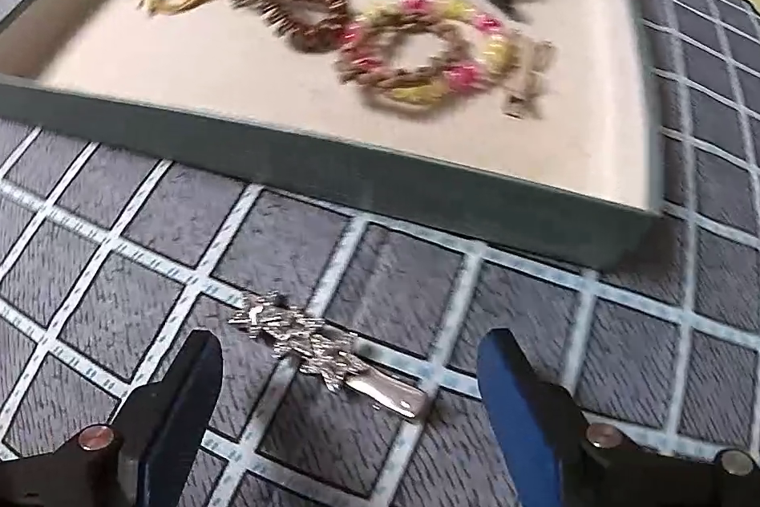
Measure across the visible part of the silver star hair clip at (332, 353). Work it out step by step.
Actual span ≈ 1.4 cm
Endpoints: (318, 376), (345, 334)
Span in the image = √((345 − 318)² + (376 − 334)²) = 50 px
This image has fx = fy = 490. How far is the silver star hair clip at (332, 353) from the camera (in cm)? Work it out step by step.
Depth = focal length × actual span ÷ span in the image = 490 × 1.4 ÷ 50 = 13.7 cm
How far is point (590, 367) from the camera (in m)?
0.130
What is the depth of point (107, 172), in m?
0.178
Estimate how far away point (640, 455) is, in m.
0.066
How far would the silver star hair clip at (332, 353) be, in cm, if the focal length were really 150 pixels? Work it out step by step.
Depth = focal length × actual span ÷ span in the image = 150 × 1.4 ÷ 50 = 4.2 cm
